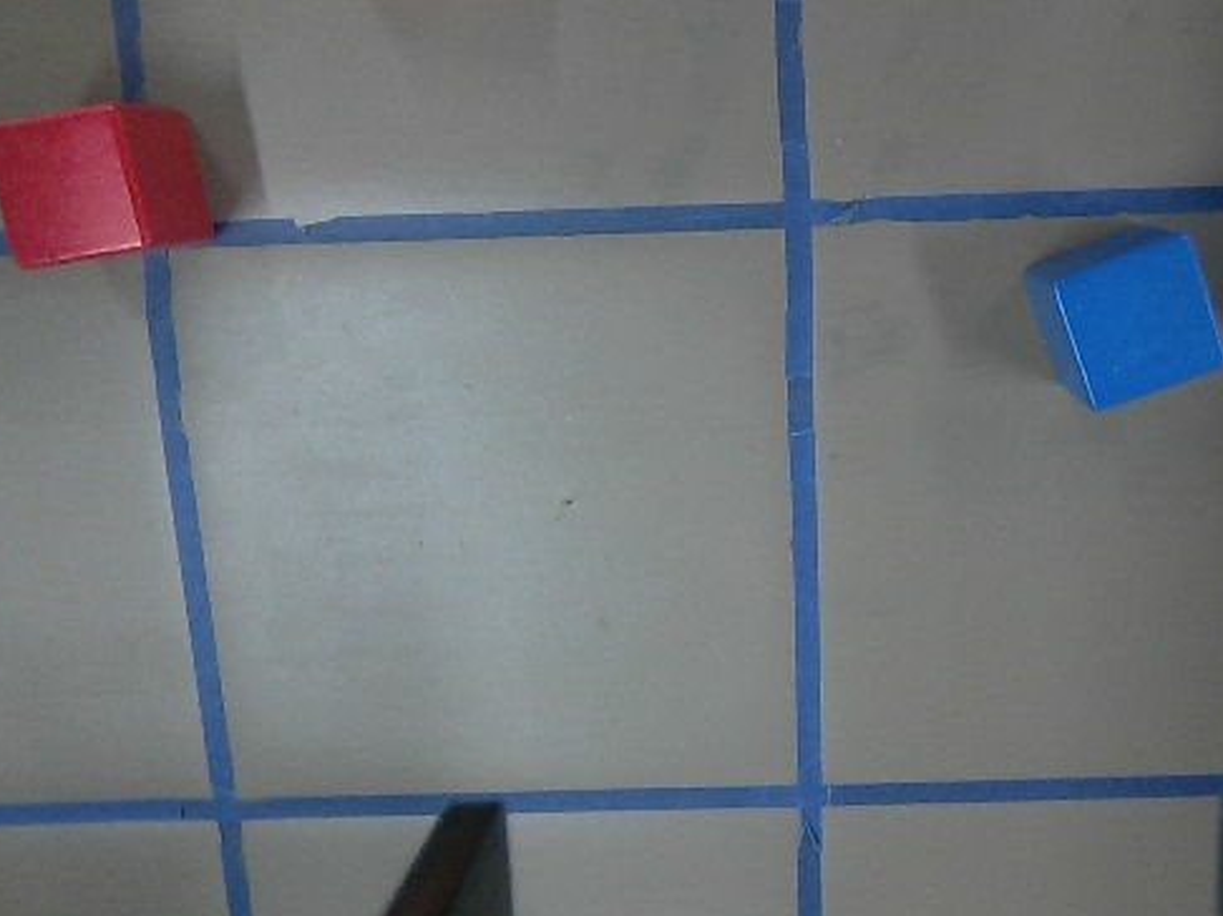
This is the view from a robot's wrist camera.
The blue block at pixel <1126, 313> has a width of 5 centimeters.
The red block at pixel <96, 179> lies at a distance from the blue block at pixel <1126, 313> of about 35 centimeters.
